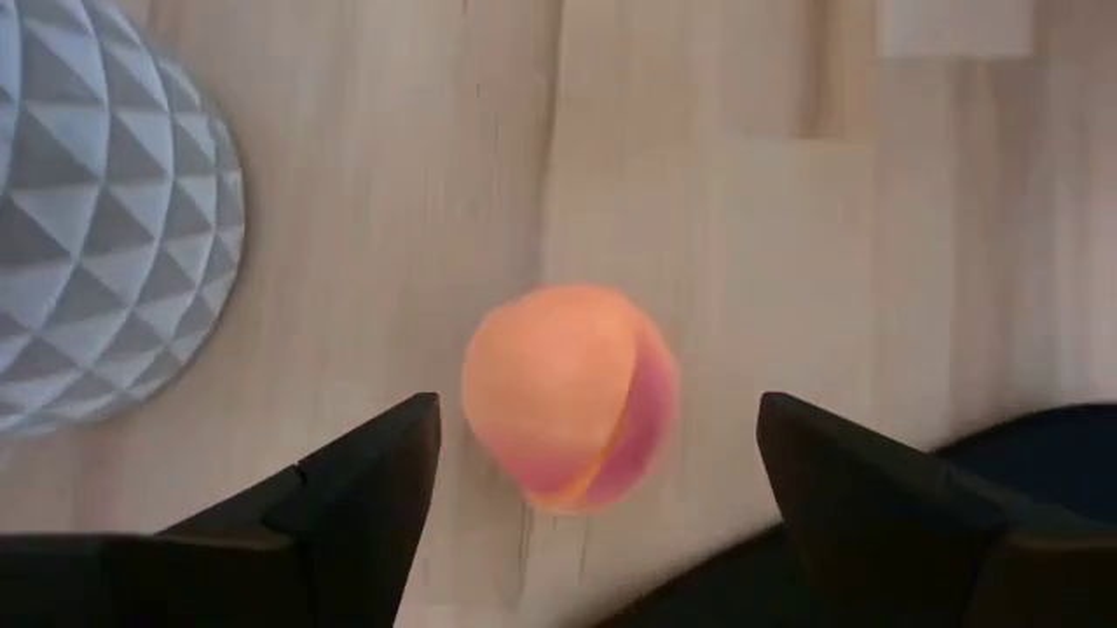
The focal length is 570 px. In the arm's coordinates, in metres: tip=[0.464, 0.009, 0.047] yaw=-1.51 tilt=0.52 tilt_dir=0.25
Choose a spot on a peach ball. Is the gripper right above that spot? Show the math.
Peach ball: at (571, 400)
Spot straight below the gripper: (610, 413)
Gap right in the picture ≈ -0.009 m
Gap up in the picture ≈ 0.004 m
Picture right, in the arm's axes = (cos(yaw), sin(yaw)) = (cos(-1.51), sin(-1.51)) = (0.061, -0.998)
Picture up, in the arm's axes = (-sin(yaw), cos(yaw)) = (0.998, 0.061)
Move = gap right × picture right + gap up × picture up = -0.009 × (0.061, -0.998) + 0.004 × (0.998, 0.061) = (0.003, 0.009) m
New position = tip + move = (0.464, 0.009) + (0.003, 0.009) = (0.467, 0.018) m
Length of the move = √(0.003² + 0.009²) = 0.009 m
Lined up (within 0.02 m)? 0.009 < 0.02, so yes
